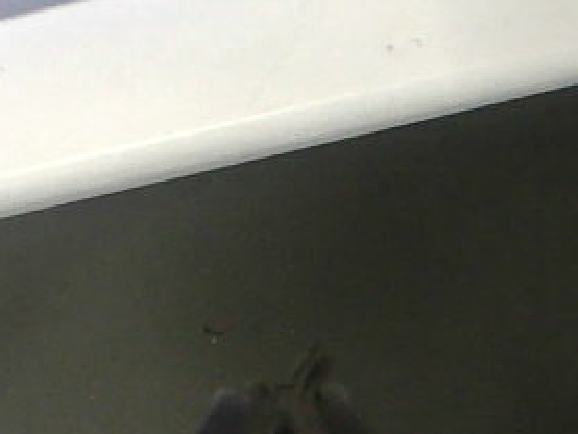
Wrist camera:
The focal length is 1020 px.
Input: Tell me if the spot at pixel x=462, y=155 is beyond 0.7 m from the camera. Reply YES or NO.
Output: YES
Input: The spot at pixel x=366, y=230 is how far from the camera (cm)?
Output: The depth is 103.7 cm.
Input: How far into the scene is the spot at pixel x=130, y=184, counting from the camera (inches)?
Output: Roughly 14.6 in.
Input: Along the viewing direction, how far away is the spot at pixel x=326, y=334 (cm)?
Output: The depth is 101.3 cm.
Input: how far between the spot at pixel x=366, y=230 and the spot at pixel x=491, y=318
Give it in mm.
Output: They're about 151 mm apart.
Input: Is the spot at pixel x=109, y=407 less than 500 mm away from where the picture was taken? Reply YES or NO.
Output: NO
